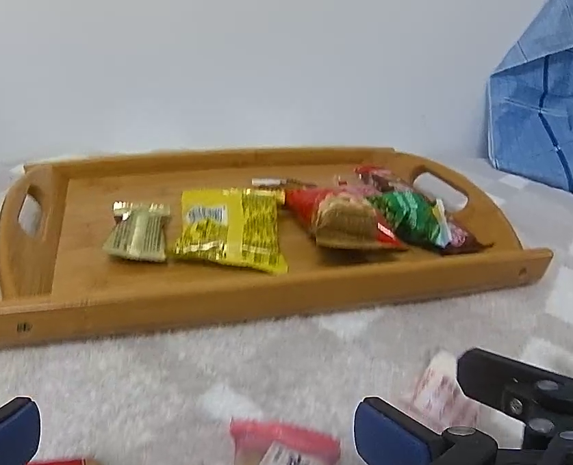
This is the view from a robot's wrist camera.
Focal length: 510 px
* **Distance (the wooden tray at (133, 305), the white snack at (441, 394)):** 15.7 cm.
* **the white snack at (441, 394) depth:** 21.8 cm.
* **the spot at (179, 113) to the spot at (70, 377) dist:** 46.9 cm.
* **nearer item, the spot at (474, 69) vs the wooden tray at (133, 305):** The wooden tray at (133, 305).
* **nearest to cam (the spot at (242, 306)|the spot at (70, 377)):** The spot at (70, 377).
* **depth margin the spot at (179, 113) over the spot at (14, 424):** 53.3 cm.
